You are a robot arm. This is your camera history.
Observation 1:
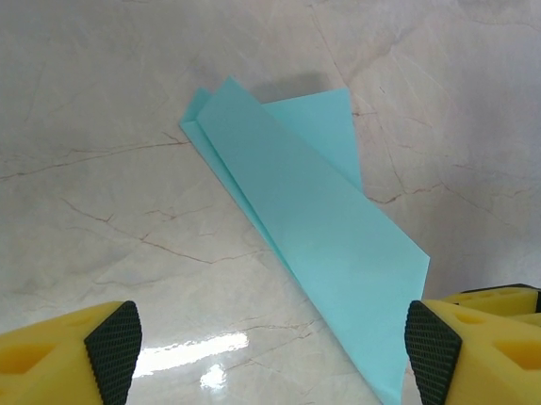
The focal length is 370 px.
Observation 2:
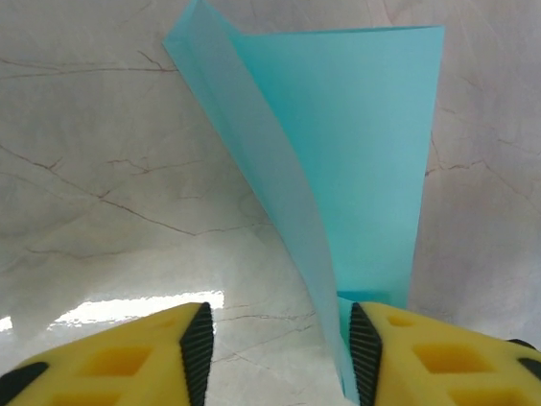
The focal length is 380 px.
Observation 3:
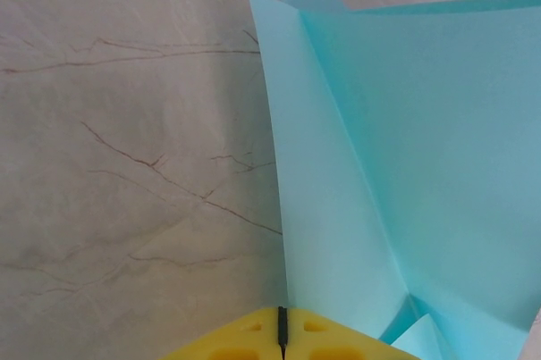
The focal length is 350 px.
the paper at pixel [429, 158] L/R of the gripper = Right.
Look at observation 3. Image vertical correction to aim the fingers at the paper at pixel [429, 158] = Up.
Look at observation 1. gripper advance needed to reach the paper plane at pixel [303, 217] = 78 millimetres.
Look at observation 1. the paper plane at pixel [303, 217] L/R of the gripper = Right.
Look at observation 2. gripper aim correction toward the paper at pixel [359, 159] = Right 25 millimetres / up 26 millimetres.
